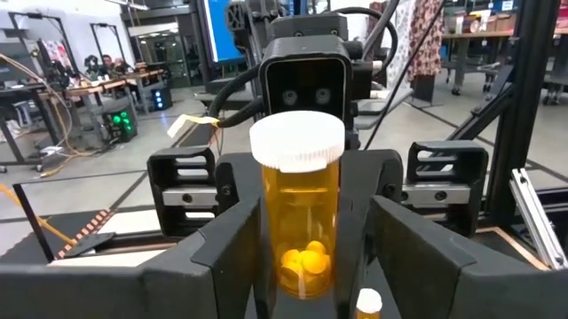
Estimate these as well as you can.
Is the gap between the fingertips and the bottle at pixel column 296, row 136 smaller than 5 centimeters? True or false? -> True.
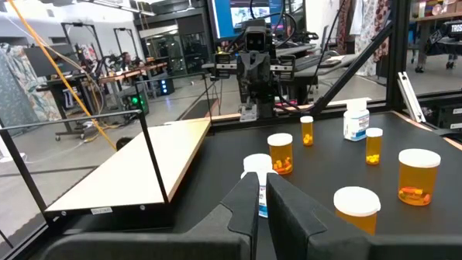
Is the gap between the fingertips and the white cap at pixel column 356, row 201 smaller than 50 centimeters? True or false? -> True.
